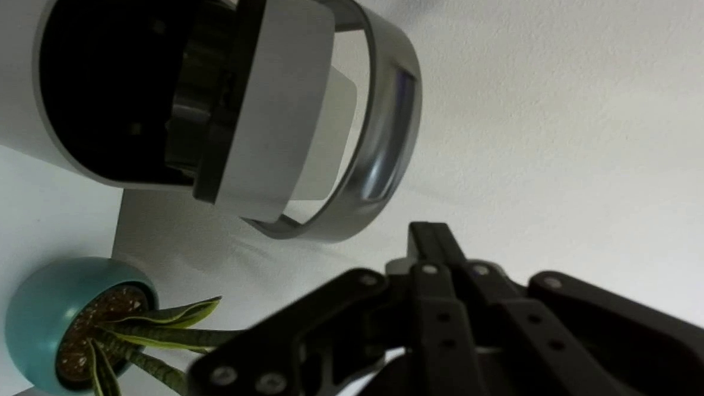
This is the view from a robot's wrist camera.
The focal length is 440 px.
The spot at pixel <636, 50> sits 584 millimetres from the camera.
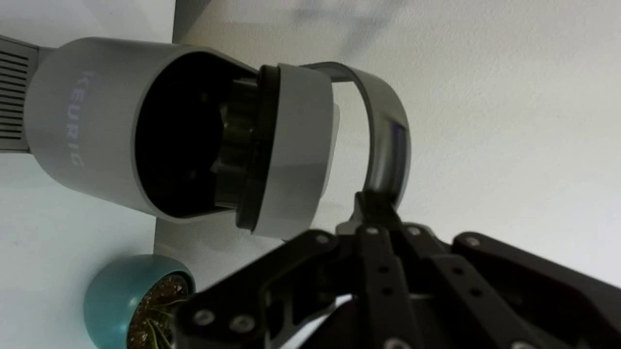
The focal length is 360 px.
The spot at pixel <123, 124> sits 181 millimetres from the camera.
